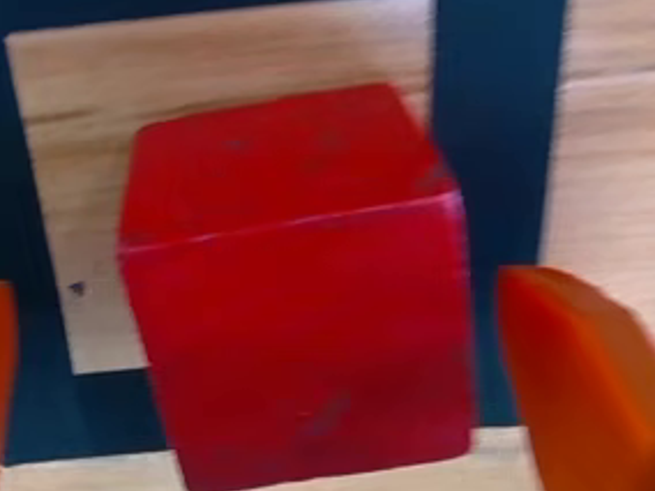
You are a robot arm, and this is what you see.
3D distance between the red cube at (296,286) and the spot at pixel (540,201) - 2.5 inches
the red cube at (296,286) depth estimate - 4.1 inches
farther from lens, the spot at pixel (24,153) or the spot at pixel (628,257) - the spot at pixel (628,257)
measured distance the spot at pixel (649,65) to the spot at pixel (24,153) - 3.8 inches
the spot at pixel (628,257)–the spot at pixel (178,335) distance - 3.4 inches
